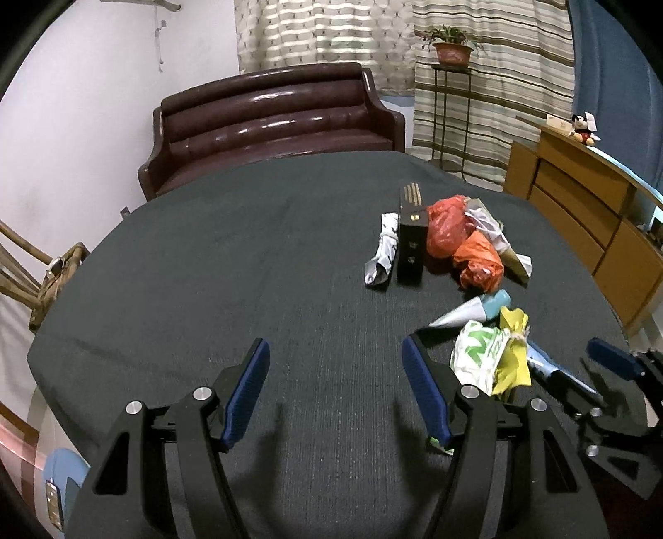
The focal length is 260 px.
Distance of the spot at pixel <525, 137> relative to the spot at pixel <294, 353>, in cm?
The distance from the spot at pixel <294, 353> to the spot at pixel <525, 137> is 209.2 centimetres.
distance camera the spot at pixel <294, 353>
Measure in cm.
Looking through the camera, the spot at pixel <294, 353> is about 16.1 centimetres away.
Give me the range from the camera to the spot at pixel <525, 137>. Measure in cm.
The spot at pixel <525, 137> is at a depth of 126.1 centimetres.
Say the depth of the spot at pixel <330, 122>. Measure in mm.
In camera coordinates, the spot at pixel <330, 122> has a depth of 1708 millimetres.
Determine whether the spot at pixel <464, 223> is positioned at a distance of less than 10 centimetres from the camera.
Nope
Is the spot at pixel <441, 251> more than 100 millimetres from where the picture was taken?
Yep
